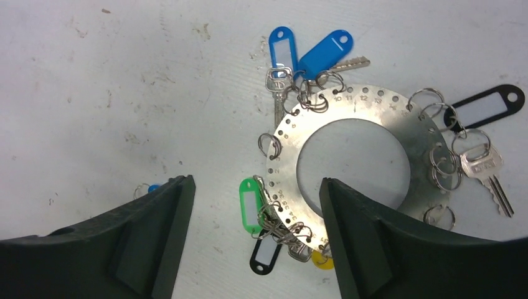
<question>Which is safer from a crop that removes the bottom part of the photo, the blue-tagged key seen at (332,48) or the yellow tag seen at (323,261)? Return JSON.</question>
<answer>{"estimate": "the blue-tagged key"}</answer>
<question>Wedging a spacer between the green tag seen at (249,190) and the blue-tagged key seen at (332,48), should it be placed just left or right of the green tag seen at (249,190) in the image? Return JSON.</question>
<answer>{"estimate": "right"}</answer>
<question>Which has fewer pixel columns between it and the image's left edge: the green tag seen at (249,190) or the silver key seen at (480,168)? Return JSON.</question>
<answer>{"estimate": "the green tag"}</answer>
<question>If the silver key seen at (480,168) and the blue-tagged key seen at (332,48) swapped places, would the silver key seen at (480,168) end up farther right in the picture? Return JSON.</question>
<answer>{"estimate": "no"}</answer>
<question>Ranked by vertical place in the image, with rank 1 nearest the top edge, which of the silver key seen at (480,168) or the blue-tagged key seen at (332,48) has the higher-numbered rank? Return JSON.</question>
<answer>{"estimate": "the silver key"}</answer>
